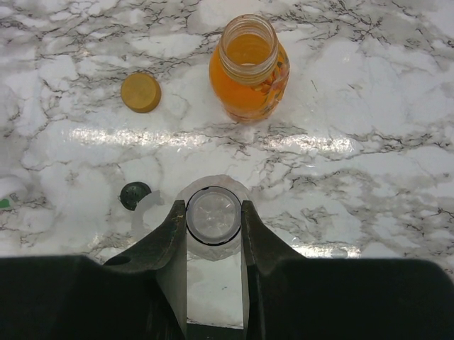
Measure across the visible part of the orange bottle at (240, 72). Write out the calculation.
True span ≈ 6.0 cm
Edge pixels: (213, 87), (285, 50)
Span in pixels = √((285 − 213)² + (87 − 50)²) = 81 px
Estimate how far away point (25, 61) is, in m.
0.302
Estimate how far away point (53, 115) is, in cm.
29.9
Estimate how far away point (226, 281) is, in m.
0.285
